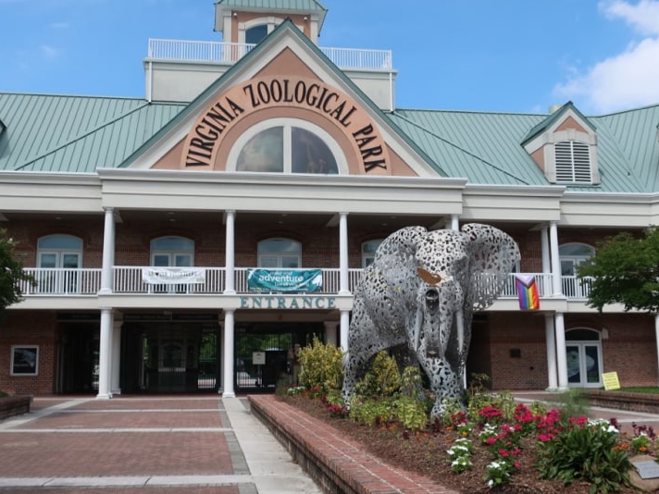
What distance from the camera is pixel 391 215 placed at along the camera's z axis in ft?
85.1

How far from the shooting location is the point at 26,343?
85.3 ft

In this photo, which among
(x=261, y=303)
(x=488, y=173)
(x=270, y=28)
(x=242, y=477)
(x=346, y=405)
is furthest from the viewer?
(x=270, y=28)

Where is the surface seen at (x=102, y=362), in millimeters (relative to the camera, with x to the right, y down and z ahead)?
(-7707, 3907, 23888)

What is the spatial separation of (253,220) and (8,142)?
34.3 feet

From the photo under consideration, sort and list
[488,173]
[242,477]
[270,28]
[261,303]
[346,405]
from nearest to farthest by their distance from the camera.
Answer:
[242,477]
[346,405]
[261,303]
[488,173]
[270,28]

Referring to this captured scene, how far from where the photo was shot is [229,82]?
1012 inches

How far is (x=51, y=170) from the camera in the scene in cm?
2548

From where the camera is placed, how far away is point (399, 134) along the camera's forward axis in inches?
1030

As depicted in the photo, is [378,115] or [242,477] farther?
[378,115]

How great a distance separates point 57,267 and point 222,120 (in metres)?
8.33

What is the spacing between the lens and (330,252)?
2833cm

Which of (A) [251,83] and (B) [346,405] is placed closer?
(B) [346,405]

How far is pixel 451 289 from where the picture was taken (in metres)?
9.06

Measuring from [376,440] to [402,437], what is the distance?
0.32m

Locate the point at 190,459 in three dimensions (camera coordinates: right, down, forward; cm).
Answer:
(-203, 310, 1029)

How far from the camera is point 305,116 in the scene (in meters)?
25.9

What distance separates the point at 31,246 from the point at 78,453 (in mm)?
17630

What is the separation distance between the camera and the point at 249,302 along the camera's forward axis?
24.1 meters

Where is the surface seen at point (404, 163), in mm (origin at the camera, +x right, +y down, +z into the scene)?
(2733, -3041, 26137)

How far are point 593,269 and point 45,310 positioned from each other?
1879 centimetres

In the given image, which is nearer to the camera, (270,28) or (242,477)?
(242,477)

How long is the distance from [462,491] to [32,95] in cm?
3139
